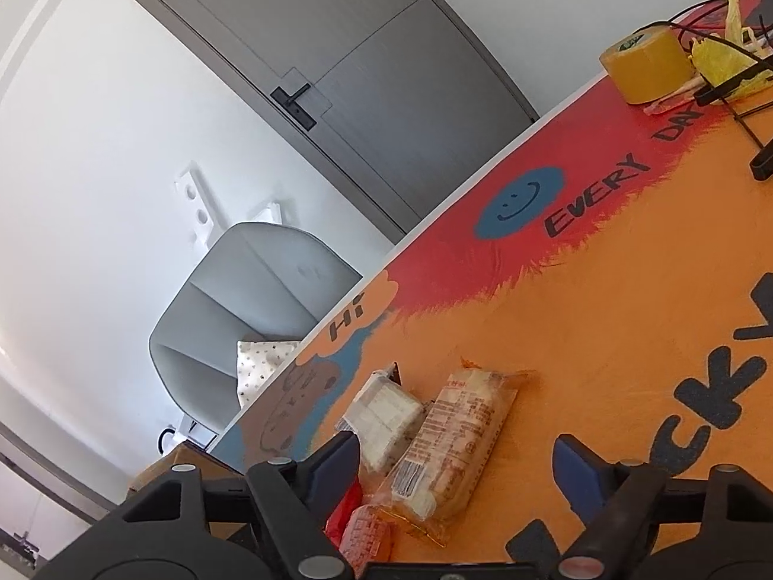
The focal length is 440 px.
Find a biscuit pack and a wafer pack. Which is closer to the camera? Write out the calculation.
Biscuit pack: at (458, 447), depth ≈ 20.8 cm
Wafer pack: at (384, 417), depth ≈ 25.8 cm
Comparison: 20.8 < 25.8
Closer to the camera: biscuit pack
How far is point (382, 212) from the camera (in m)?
1.849
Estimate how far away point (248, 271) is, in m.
0.892
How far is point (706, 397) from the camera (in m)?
0.160
